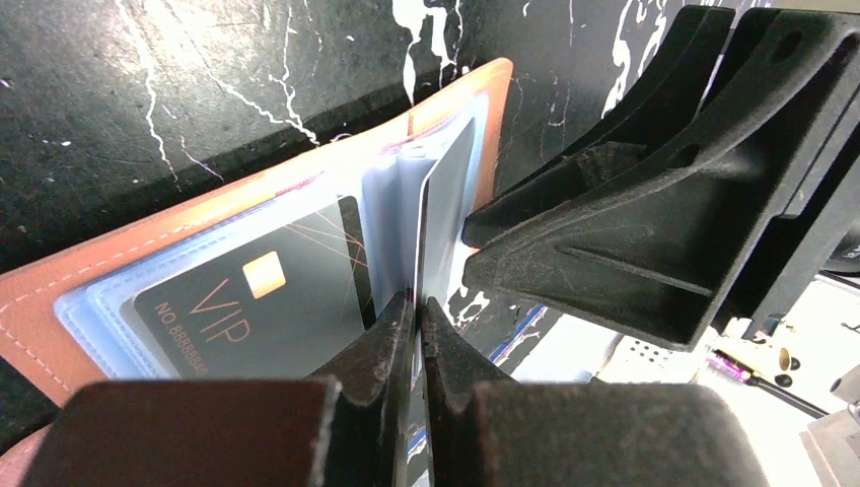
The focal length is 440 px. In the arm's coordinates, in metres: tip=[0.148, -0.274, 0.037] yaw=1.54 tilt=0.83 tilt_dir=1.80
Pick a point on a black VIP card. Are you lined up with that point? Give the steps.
Black VIP card: at (258, 314)
Spot straight below the gripper: (391, 283)
Error right in the picture: about -0.046 m
Error up in the picture: about 0.017 m, after correcting for the viewing angle (in raw pixels, the point is below the landing spot)
Picture right, in the arm's axes = (cos(yaw), sin(yaw)) = (cos(1.54), sin(1.54)) = (0.031, 1.000)
Picture up, in the arm's axes = (-sin(yaw), cos(yaw)) = (-1.000, 0.031)
Move = error right * picture right + error up * picture up = -0.046 * (0.031, 1.000) + 0.017 * (-1.000, 0.031) = (-0.018, -0.045) m
Goal = tip + move = (0.148, -0.274) + (-0.018, -0.045) = (0.130, -0.319) m
Distance to move = sqrt((-0.018)^2 + (-0.045)^2) = 0.048 m
Lined up (within 0.02 m)? 0.048 >= 0.02, so no
